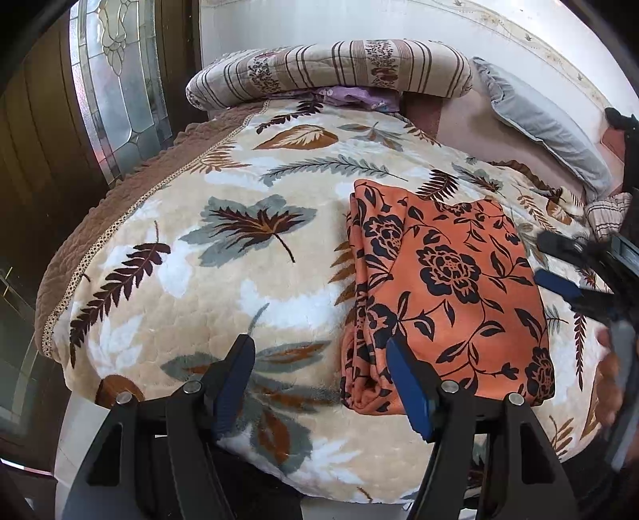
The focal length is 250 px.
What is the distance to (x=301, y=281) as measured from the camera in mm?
243

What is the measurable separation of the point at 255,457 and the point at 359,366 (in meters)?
0.12

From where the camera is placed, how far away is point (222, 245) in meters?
0.26

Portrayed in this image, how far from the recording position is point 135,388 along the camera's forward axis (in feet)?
0.56

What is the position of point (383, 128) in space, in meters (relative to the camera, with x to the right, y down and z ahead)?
(0.163, -0.367, 0.522)

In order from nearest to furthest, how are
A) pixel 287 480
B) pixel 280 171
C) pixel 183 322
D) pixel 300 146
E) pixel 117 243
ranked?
pixel 287 480
pixel 183 322
pixel 117 243
pixel 280 171
pixel 300 146

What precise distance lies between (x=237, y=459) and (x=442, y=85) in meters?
0.74

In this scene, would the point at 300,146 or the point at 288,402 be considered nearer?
the point at 288,402

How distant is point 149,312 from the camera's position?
0.20 meters

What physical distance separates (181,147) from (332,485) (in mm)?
609

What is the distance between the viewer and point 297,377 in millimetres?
187

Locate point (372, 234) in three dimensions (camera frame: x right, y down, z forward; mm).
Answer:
(49, -37, 219)

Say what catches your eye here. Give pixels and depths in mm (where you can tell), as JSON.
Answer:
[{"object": "striped rolled bolster", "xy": [328, 72], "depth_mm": 418}, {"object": "leaf-patterned blanket", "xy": [224, 248], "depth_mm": 255}, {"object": "grey pillow", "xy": [543, 119]}]

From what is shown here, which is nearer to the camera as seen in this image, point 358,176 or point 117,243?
point 117,243

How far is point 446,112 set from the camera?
503 mm

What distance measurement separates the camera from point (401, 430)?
0.17m

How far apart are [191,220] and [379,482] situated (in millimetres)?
354

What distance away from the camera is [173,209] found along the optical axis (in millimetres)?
291
